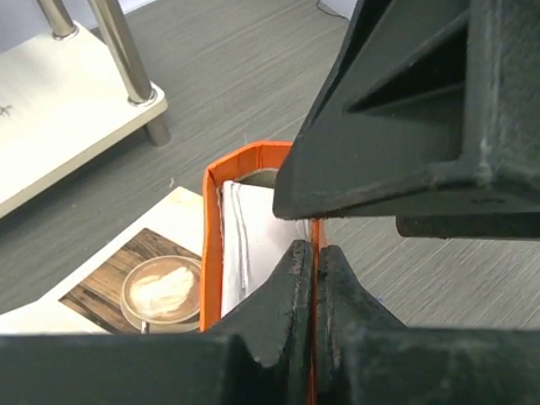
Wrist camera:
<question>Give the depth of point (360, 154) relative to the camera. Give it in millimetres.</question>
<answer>105 mm.</answer>
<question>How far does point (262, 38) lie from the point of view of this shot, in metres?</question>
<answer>0.673 m.</answer>
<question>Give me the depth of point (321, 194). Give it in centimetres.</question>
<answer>11.4 cm.</answer>
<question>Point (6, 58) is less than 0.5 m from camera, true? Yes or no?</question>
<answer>No.</answer>
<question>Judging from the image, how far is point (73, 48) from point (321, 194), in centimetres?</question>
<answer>55.6 cm.</answer>
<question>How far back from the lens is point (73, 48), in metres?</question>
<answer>0.589 m.</answer>
